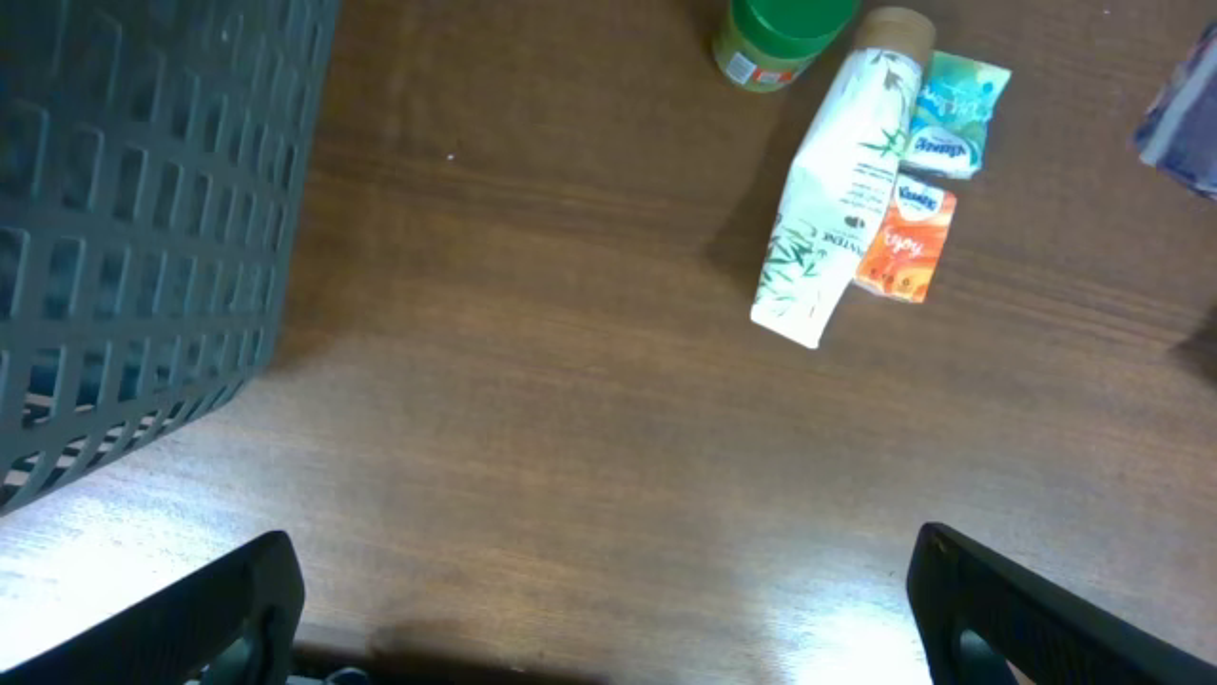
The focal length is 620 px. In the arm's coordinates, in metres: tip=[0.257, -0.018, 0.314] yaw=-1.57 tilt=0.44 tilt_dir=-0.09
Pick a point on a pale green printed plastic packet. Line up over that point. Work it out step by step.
Pale green printed plastic packet: pixel (965, 82)
Spot straight below the gripper: (586, 384)
Gap right in the image ~ 0.237 m
Gap up in the image ~ 0.198 m
Image right, in the arm's axes = (cos(yaw), sin(yaw)) = (cos(-1.57), sin(-1.57)) = (0.001, -1.000)
Image up, in the arm's axes = (-sin(yaw), cos(yaw)) = (1.000, 0.001)
Move = gap right * image right + gap up * image up = 0.237 * (0.001, -1.000) + 0.198 * (1.000, 0.001) = (0.198, -0.237) m
Target = tip + move = (0.257, -0.018) + (0.198, -0.237) = (0.455, -0.255) m
Distance to move = sqrt(0.198**2 + (-0.237)**2) = 0.309 m
Already lined up (within 0.02 m)? 0.309 >= 0.02, so no
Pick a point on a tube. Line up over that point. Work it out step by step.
Tube: pixel (847, 158)
Spot straight below the gripper: (586, 384)
Gap right in the image ~ 0.157 m
Gap up in the image ~ 0.145 m
Image right, in the arm's axes = (cos(yaw), sin(yaw)) = (cos(-1.57), sin(-1.57)) = (0.001, -1.000)
Image up, in the arm's axes = (-sin(yaw), cos(yaw)) = (1.000, 0.001)
Move = gap right * image right + gap up * image up = 0.157 * (0.001, -1.000) + 0.145 * (1.000, 0.001) = (0.145, -0.157) m
Target = tip + move = (0.257, -0.018) + (0.145, -0.157) = (0.402, -0.175) m
Distance to move = sqrt(0.145**2 + (-0.157)**2) = 0.214 m
Already lined up (within 0.02 m)? 0.214 >= 0.02, so no
